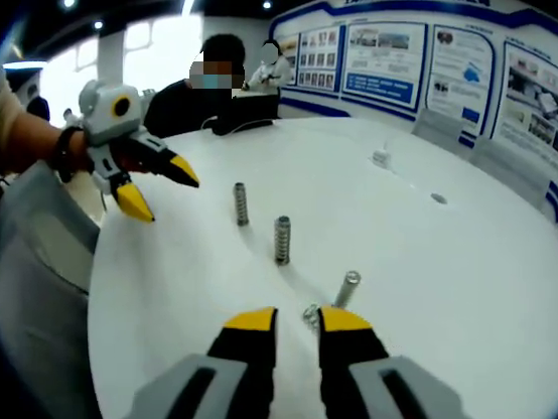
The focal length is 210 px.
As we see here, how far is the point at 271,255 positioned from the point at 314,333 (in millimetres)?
101

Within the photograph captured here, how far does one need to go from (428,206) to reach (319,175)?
220mm

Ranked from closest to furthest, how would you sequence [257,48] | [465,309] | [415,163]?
[465,309], [415,163], [257,48]

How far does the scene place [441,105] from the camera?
1.398 metres

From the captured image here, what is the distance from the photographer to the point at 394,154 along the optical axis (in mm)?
547

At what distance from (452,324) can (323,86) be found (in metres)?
3.383

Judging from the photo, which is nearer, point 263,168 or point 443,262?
point 443,262

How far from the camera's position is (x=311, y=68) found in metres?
2.903

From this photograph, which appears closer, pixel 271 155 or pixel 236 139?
pixel 271 155

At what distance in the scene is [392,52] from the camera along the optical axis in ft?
5.317

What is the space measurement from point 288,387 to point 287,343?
39mm

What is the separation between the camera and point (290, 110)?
3.804 meters

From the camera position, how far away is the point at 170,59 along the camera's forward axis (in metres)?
3.085

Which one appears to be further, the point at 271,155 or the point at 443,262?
the point at 271,155

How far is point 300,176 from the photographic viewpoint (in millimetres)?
392

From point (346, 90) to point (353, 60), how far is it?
0.440 m

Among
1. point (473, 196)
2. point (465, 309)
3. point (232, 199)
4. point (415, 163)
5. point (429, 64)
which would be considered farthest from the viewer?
point (429, 64)

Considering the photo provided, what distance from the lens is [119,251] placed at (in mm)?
221

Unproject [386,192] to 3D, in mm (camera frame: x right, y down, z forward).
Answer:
(196, -31, 353)

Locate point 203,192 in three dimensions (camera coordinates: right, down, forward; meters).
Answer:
(-0.126, -0.028, 0.340)

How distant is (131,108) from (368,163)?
48.0 cm

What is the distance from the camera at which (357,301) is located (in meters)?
0.181

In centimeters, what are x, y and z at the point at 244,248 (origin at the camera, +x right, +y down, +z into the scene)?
(-4.0, 4.5, 24.0)
